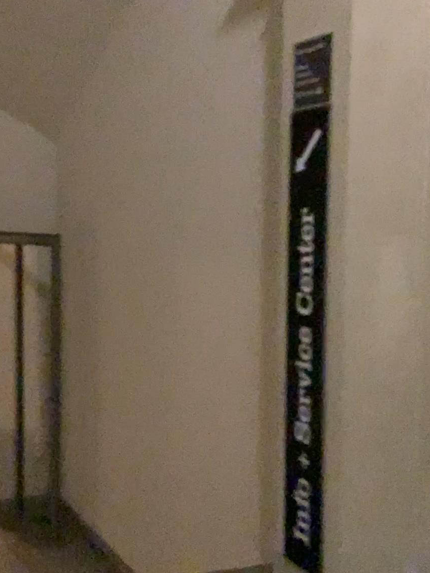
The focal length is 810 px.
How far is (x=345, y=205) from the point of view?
245 centimetres

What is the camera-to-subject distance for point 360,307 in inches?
98.7

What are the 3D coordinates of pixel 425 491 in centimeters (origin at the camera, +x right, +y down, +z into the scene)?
(66, 65, 259)

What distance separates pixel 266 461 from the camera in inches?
140

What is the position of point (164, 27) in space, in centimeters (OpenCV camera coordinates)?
(-27, -140, 438)

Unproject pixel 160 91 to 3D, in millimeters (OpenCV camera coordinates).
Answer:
(-297, -1066, 4447)

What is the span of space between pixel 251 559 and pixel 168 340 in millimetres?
1266

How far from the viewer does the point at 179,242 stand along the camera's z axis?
4281 millimetres

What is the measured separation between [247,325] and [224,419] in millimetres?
530

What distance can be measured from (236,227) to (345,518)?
1.57m

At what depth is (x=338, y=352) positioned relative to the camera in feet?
8.16

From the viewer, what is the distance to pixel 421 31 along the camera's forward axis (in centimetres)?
251

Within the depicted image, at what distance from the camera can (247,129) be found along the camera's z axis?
3636 mm

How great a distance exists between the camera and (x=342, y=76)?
2424 mm

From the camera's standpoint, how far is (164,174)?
4.44 metres
